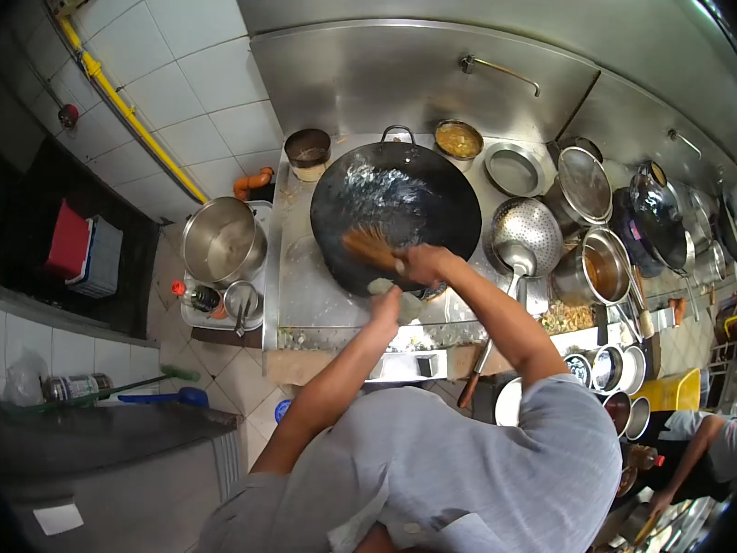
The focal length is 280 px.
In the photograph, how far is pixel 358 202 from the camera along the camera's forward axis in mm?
794

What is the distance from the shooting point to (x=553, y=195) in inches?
29.68

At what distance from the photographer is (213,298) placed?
742 mm

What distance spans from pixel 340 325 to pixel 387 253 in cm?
28.1

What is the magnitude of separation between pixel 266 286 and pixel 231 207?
29.0 centimetres

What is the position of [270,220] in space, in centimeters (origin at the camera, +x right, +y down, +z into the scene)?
(-32.2, -18.1, 88.1)

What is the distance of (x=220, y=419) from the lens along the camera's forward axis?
127.1cm

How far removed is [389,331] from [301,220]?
53.1cm

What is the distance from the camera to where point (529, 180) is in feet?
2.991

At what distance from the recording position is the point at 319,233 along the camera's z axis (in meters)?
0.701

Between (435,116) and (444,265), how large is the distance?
0.832m

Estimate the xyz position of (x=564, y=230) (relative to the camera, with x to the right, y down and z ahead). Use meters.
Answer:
(0.627, -0.139, 0.740)

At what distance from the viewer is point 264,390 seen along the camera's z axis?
1.394m

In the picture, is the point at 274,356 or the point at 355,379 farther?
the point at 274,356

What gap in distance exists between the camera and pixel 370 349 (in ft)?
1.589

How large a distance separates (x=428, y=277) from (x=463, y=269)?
0.069 m

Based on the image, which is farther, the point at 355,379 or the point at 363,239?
the point at 363,239

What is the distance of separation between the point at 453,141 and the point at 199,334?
3.688 feet

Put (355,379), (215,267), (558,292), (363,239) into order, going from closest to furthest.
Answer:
(355,379) → (363,239) → (558,292) → (215,267)

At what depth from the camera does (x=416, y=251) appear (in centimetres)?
53.7

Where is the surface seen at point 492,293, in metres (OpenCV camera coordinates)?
(0.201, 0.029, 0.431)

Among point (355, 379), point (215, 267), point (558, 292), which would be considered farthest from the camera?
point (215, 267)

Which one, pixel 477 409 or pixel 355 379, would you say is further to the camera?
pixel 477 409
